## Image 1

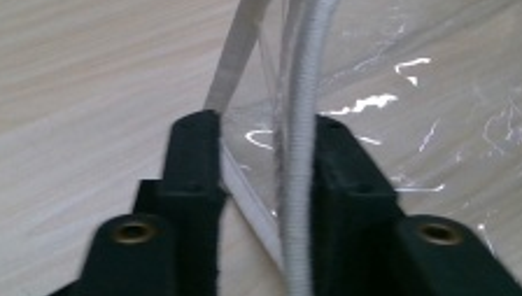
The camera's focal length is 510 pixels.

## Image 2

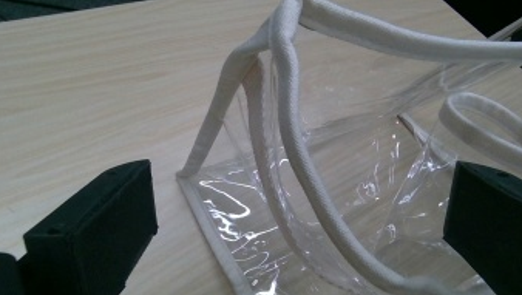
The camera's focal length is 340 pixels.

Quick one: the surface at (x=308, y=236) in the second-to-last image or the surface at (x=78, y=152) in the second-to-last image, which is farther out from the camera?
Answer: The surface at (x=78, y=152) in the second-to-last image.
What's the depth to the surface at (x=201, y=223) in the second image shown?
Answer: 0.257 m.
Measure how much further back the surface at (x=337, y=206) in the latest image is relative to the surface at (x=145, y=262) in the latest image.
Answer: 0.052 m.
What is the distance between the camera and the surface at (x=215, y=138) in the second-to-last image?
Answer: 0.096 m.
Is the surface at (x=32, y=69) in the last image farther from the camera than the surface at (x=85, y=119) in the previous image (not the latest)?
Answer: Yes.
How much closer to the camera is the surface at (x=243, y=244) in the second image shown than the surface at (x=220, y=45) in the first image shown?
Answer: 0.046 m.
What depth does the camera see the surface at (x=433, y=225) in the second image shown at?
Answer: 0.295 m.
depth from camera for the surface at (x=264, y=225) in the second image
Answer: 0.268 m.
